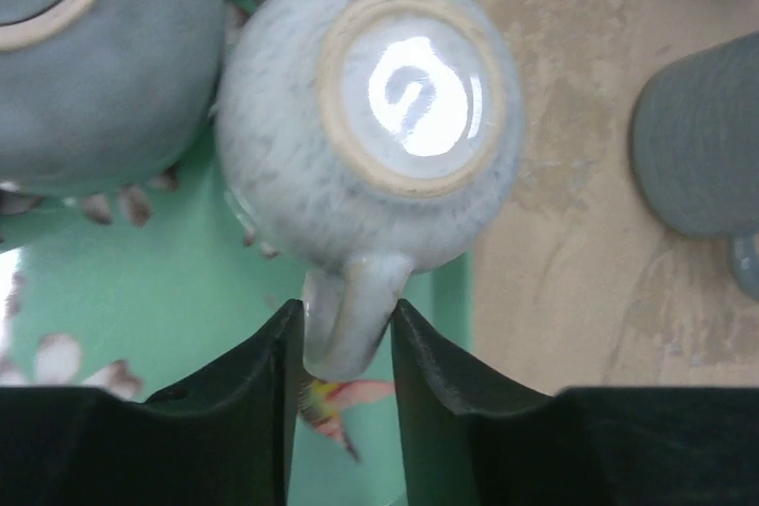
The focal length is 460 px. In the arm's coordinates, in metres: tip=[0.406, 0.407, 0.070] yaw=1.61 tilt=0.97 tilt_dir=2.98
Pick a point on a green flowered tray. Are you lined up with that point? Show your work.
Green flowered tray: pixel (98, 290)
Spot straight below the gripper: (346, 307)
Error right in the image ≈ -0.085 m
Error up in the image ≈ 0.005 m
Image right, in the arm's axes = (cos(yaw), sin(yaw)) = (cos(1.61), sin(1.61)) = (-0.039, 0.999)
Image up, in the arm's axes = (-sin(yaw), cos(yaw)) = (-0.999, -0.039)
Move = error right * image right + error up * image up = -0.085 * (-0.039, 0.999) + 0.005 * (-0.999, -0.039) = (-0.002, -0.085) m
New position = tip + move = (0.406, 0.407) + (-0.002, -0.085) = (0.404, 0.322) m
Distance to move = sqrt((-0.002)^2 + (-0.085)^2) = 0.085 m
Lined up (within 0.02 m)? 0.085 >= 0.02, so no
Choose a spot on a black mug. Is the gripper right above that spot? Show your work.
Black mug: pixel (709, 125)
Spot straight below the gripper: (346, 307)
Error right in the image ≈ 0.172 m
Error up in the image ≈ 0.078 m
Image right, in the arm's axes = (cos(yaw), sin(yaw)) = (cos(1.61), sin(1.61)) = (-0.039, 0.999)
Image up, in the arm's axes = (-sin(yaw), cos(yaw)) = (-0.999, -0.039)
Move = error right * image right + error up * image up = 0.172 * (-0.039, 0.999) + 0.078 * (-0.999, -0.039) = (-0.085, 0.169) m
New position = tip + move = (0.406, 0.407) + (-0.085, 0.169) = (0.321, 0.576) m
Distance to move = sqrt((-0.085)^2 + 0.169^2) = 0.189 m
Lined up (within 0.02 m)? 0.189 >= 0.02, so no
